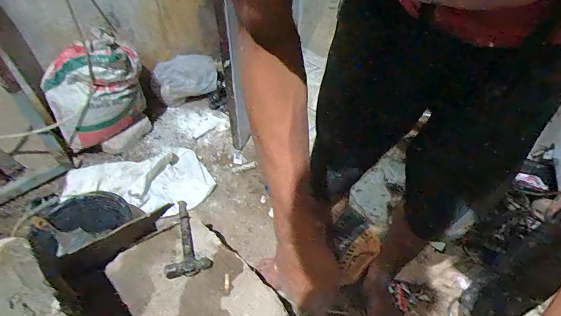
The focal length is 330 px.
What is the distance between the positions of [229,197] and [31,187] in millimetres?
754

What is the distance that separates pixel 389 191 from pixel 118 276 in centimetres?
91.2

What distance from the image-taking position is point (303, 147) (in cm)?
41.9

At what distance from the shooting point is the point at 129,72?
1.192 metres

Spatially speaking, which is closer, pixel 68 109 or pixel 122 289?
pixel 122 289

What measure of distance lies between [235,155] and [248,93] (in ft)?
3.058

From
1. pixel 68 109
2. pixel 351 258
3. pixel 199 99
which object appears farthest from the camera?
pixel 199 99

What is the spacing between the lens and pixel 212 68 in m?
1.493

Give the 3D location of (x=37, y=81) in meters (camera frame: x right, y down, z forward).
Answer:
(-0.828, -0.260, 1.135)

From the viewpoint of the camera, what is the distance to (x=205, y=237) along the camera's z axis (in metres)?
0.804

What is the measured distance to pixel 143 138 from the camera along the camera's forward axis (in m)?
1.377

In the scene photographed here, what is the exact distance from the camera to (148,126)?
1.422 meters

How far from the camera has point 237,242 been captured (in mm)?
1072

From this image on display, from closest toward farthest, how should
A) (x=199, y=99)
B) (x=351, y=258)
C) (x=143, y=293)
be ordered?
1. (x=143, y=293)
2. (x=351, y=258)
3. (x=199, y=99)

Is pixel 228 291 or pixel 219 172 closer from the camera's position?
pixel 228 291

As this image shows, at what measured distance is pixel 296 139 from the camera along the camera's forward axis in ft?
1.358

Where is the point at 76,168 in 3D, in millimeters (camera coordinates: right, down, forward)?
(-784, 39, 1282)

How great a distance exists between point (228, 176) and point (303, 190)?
0.875 m

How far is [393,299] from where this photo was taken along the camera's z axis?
38.02 inches

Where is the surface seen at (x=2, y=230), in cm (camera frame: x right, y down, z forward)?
(-105.1, 27.3, 125.9)

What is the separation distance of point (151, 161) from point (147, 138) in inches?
5.63

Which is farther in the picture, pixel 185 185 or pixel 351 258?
pixel 185 185

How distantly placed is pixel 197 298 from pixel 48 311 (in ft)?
0.980
